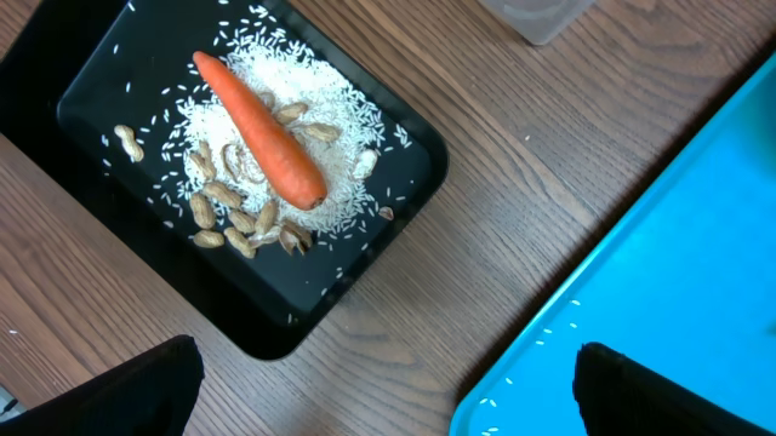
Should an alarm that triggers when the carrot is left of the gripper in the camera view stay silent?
no

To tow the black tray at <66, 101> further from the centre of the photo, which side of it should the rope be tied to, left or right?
left

